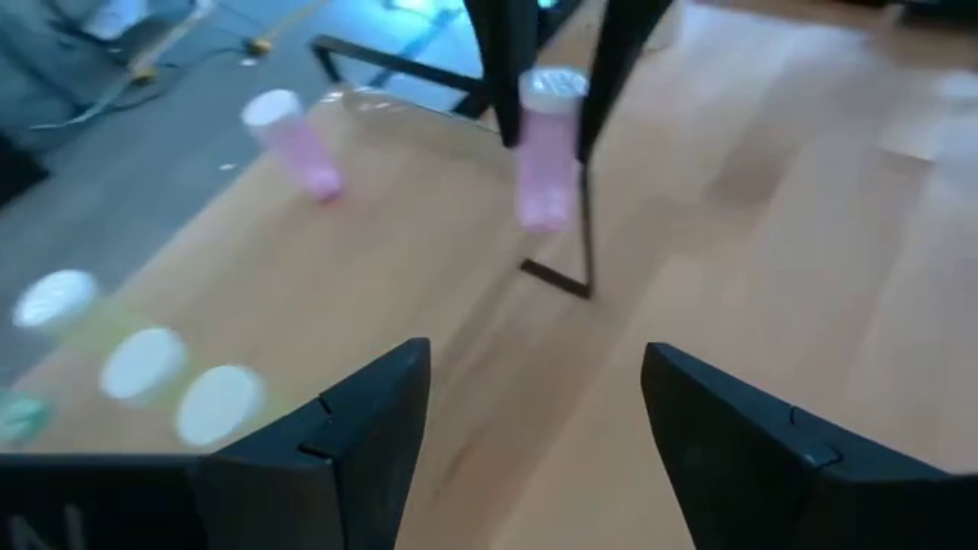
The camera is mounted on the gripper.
What is the up/down distance the TCP must travel in the tool frame to align with the white cap seen at (552, 84)? No need to be exact. Answer: The white cap seen at (552, 84) is 60 millimeters up.
how far left-right is the pink bottle seen at (272, 116) relative to the hand
No need to be exact. Answer: From here, 119 millimeters left.
What's the z-distance of the pink bottle seen at (272, 116) from the camera? No need to be exact. Answer: Approximately 242 millimeters.
